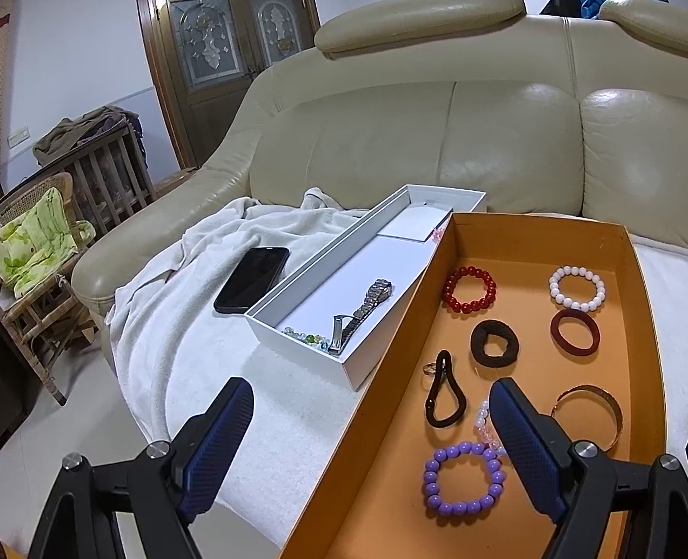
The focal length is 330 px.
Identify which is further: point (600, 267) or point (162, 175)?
point (162, 175)

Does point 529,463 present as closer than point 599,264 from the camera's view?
Yes

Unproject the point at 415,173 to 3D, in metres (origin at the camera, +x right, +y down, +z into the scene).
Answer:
(0.118, -0.178, 0.527)

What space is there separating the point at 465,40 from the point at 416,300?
24.38 inches

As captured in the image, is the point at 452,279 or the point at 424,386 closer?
the point at 424,386

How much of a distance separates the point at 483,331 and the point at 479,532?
169 millimetres

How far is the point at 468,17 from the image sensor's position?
0.494 metres

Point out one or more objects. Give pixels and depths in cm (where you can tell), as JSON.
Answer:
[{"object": "black hair tie", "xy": [442, 369]}, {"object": "wicker chair", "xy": [24, 266]}, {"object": "black phone", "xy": [253, 278], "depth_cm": 45.4}, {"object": "black scrunchie", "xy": [477, 347], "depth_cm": 26.1}, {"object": "dark red ring", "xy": [558, 337]}, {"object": "gold bangle", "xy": [614, 407]}]

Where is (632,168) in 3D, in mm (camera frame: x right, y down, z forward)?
(428, -175, 338)

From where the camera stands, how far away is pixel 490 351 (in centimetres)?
26.2

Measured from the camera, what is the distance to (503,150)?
0.455m

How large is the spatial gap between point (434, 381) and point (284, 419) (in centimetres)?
13.6

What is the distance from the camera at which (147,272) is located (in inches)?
21.14

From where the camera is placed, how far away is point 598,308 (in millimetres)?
254

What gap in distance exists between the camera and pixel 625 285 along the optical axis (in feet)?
0.784

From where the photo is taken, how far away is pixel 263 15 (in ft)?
8.712

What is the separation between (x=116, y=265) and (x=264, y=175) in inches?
15.54

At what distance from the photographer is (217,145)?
2.749m
